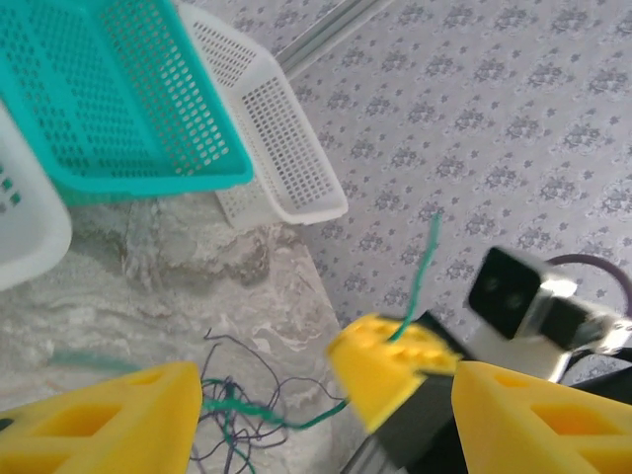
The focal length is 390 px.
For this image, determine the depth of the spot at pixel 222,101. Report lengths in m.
about 0.49 m

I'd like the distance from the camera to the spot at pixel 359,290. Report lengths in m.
about 0.77 m

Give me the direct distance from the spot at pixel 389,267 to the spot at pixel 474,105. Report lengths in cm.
about 33 cm

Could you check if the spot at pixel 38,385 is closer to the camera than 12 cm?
nope

